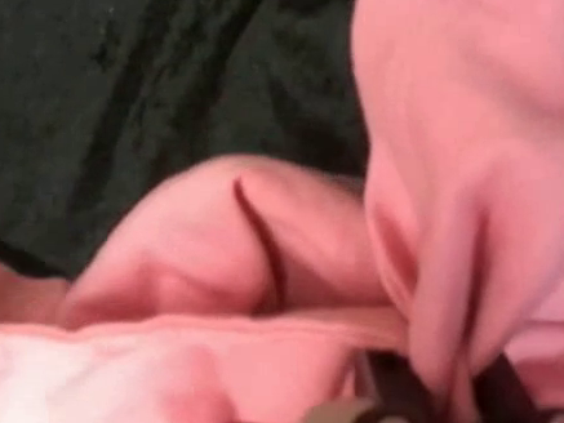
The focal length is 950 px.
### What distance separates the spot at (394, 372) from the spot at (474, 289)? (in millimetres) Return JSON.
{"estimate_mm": 18}

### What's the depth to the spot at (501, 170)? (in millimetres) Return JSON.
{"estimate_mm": 140}

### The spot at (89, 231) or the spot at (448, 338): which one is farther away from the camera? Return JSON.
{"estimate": "spot at (89, 231)"}

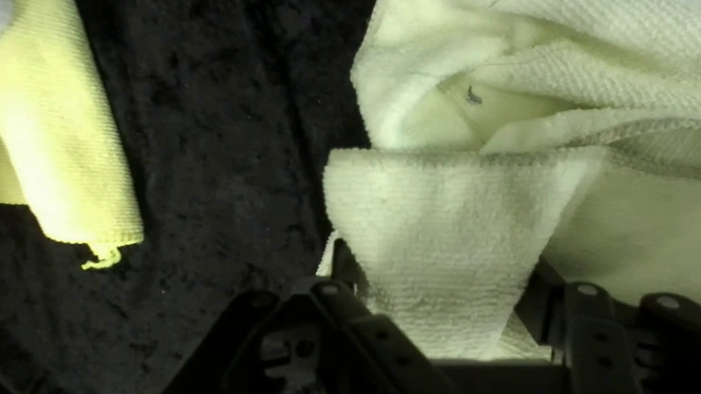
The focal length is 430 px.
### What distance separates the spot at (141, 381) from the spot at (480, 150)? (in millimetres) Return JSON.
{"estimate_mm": 235}

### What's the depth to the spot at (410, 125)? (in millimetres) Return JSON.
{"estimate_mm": 142}

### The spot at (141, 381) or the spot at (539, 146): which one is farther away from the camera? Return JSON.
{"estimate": "spot at (141, 381)"}

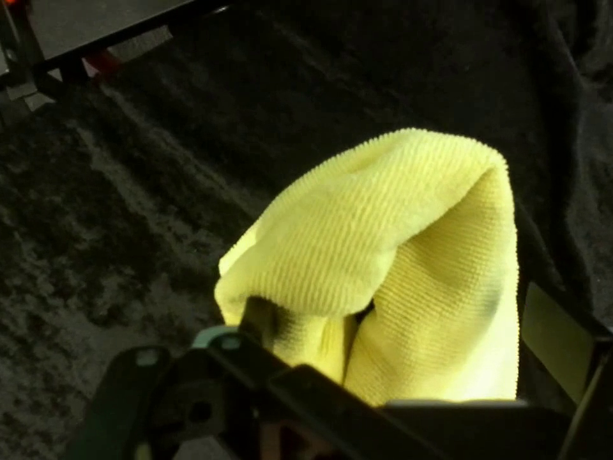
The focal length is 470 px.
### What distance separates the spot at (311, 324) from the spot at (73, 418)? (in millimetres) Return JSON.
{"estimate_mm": 165}

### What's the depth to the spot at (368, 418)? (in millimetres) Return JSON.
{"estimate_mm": 82}

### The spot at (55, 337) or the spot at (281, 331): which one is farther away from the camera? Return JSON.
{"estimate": "spot at (55, 337)"}

